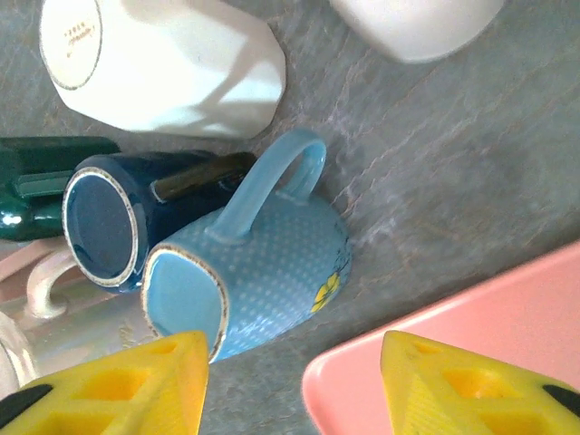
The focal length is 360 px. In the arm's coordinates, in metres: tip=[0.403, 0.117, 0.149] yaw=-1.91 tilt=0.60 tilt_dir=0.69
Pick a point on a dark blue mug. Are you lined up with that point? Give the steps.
Dark blue mug: pixel (118, 227)
Spot straight below the gripper: (409, 245)
Offset right in the image ≈ -0.137 m
Offset up in the image ≈ 0.013 m
Image right, in the arm's axes = (cos(yaw), sin(yaw)) = (cos(-1.91), sin(-1.91)) = (-0.333, -0.943)
Image up, in the arm's axes = (-sin(yaw), cos(yaw)) = (0.943, -0.333)
Move = offset right × image right + offset up × image up = -0.137 × (-0.333, -0.943) + 0.013 × (0.943, -0.333) = (0.058, 0.125) m
Goal = tip + move = (0.403, 0.117) + (0.058, 0.125) = (0.461, 0.242) m
Distance to move = √(0.058² + 0.125²) = 0.138 m
Lined up (within 0.02 m)? 0.138 ≥ 0.02, so no
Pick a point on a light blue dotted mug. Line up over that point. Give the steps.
Light blue dotted mug: pixel (263, 272)
Spot straight below the gripper: (409, 245)
Offset right in the image ≈ -0.042 m
Offset up in the image ≈ 0.001 m
Image right, in the arm's axes = (cos(yaw), sin(yaw)) = (cos(-1.91), sin(-1.91)) = (-0.333, -0.943)
Image up, in the arm's axes = (-sin(yaw), cos(yaw)) = (0.943, -0.333)
Move = offset right × image right + offset up × image up = -0.042 × (-0.333, -0.943) + 0.001 × (0.943, -0.333) = (0.015, 0.039) m
Goal = tip + move = (0.403, 0.117) + (0.015, 0.039) = (0.418, 0.156) m
Distance to move = √(0.015² + 0.039²) = 0.042 m
Lined up already (within 0.02 m)? 0.042 ≥ 0.02, so no
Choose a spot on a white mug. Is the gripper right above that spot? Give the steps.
White mug: pixel (163, 68)
Spot straight below the gripper: (409, 245)
Offset right in the image ≈ -0.085 m
Offset up in the image ≈ 0.088 m
Image right, in the arm's axes = (cos(yaw), sin(yaw)) = (cos(-1.91), sin(-1.91)) = (-0.333, -0.943)
Image up, in the arm's axes = (-sin(yaw), cos(yaw)) = (0.943, -0.333)
Move = offset right × image right + offset up × image up = -0.085 × (-0.333, -0.943) + 0.088 × (0.943, -0.333) = (0.111, 0.051) m
Goal = tip + move = (0.403, 0.117) + (0.111, 0.051) = (0.514, 0.168) m
Distance to move = √(0.111² + 0.051²) = 0.122 m
Lined up (within 0.02 m)? 0.122 ≥ 0.02, so no
